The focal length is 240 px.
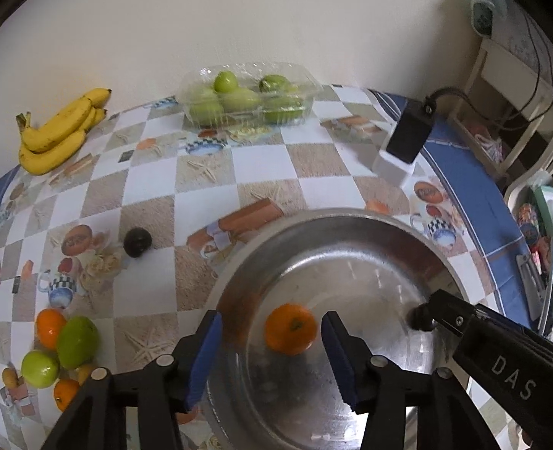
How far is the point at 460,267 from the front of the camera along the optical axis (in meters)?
0.21

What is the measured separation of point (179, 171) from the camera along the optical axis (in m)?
0.25

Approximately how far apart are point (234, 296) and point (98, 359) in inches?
5.72

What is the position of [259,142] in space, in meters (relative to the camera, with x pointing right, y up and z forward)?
(-0.021, 0.105, 0.283)

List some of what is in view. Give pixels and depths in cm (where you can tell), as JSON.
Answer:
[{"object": "steel bowl", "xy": [341, 229], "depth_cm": 19.7}, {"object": "green mango", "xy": [76, 342], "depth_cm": 11.8}, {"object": "checked tablecloth", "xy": [204, 199], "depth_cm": 23.0}, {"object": "green apple", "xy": [41, 369]}]

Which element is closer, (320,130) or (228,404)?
(228,404)

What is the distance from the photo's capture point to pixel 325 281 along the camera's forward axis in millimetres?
192

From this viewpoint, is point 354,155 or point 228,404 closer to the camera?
point 228,404

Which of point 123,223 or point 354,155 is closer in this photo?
point 123,223

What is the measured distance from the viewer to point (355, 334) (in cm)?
17.0

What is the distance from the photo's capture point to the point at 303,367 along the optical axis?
154mm

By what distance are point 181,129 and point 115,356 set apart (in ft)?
0.96

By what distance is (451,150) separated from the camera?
34.2 centimetres

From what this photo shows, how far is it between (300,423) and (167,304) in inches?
5.70

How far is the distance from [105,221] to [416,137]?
1.160 feet

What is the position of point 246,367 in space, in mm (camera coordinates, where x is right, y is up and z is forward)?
(-22, -104, 149)

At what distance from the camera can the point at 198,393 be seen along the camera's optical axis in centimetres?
6.4

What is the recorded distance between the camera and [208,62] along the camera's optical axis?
331mm
